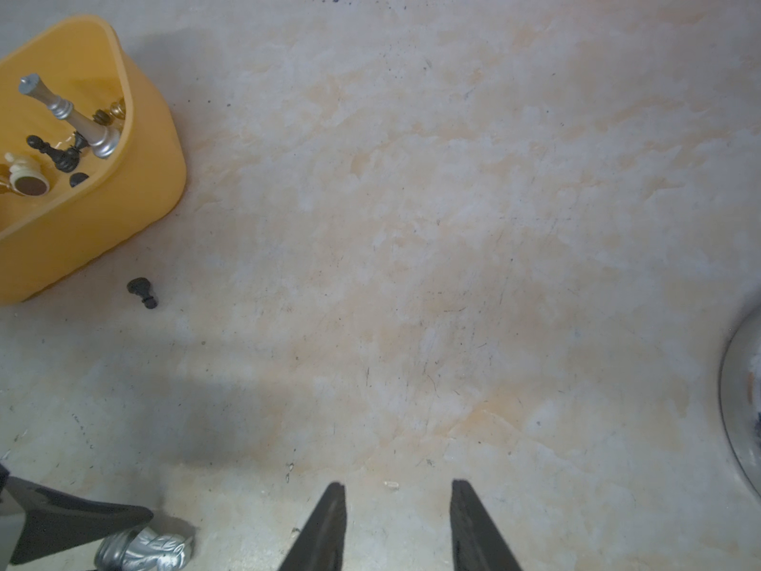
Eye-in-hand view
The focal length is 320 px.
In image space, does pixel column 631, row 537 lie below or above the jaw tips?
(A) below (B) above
A
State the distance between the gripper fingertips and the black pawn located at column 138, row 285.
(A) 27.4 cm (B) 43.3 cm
A
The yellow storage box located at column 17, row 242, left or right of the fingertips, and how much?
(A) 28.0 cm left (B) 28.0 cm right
A
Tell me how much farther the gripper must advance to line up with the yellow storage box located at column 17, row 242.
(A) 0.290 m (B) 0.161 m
B
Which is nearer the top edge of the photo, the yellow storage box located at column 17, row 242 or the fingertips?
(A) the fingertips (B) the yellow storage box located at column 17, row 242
B
